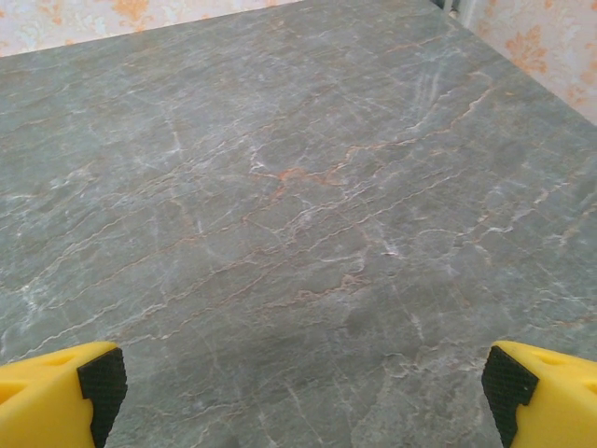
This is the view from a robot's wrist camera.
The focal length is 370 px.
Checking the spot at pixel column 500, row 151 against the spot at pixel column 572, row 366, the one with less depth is the spot at pixel column 572, row 366.
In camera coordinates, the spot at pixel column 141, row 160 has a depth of 10 inches.
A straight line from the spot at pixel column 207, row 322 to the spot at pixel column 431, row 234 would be 5 inches long.
